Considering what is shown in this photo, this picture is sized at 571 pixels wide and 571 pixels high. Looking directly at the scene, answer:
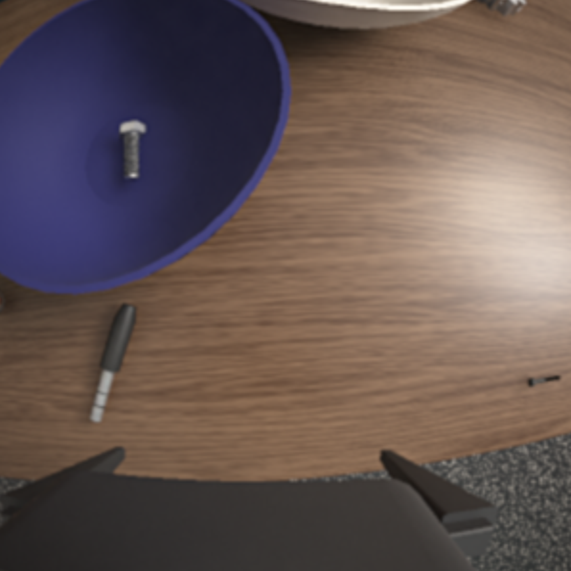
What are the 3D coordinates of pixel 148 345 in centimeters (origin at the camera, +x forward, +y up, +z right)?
(17.5, -2.9, -6.9)

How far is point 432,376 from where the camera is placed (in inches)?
7.13

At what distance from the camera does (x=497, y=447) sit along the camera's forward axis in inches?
7.11

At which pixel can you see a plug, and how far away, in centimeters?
(114, 355), 16.3 centimeters

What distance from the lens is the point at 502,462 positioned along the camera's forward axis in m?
0.817

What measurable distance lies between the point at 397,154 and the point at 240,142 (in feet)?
0.276

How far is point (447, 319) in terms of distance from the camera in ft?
0.602

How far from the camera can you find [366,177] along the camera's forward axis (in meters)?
0.186

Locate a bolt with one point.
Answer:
[133,148]

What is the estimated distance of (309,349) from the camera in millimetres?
179

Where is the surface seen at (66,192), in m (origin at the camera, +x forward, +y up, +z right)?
(0.171, 0.055, -0.115)

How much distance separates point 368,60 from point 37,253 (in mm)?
206

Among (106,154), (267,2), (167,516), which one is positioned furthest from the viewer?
(106,154)

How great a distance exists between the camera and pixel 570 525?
81.7cm

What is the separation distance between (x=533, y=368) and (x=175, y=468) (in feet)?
0.711

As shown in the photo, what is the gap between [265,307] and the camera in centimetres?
17.9

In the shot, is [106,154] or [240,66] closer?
[240,66]

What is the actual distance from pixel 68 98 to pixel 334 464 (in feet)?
0.815

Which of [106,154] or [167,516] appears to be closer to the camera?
[167,516]

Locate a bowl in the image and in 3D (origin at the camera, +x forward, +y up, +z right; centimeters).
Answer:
[71,150], at (17.4, 8.1, -11.6)
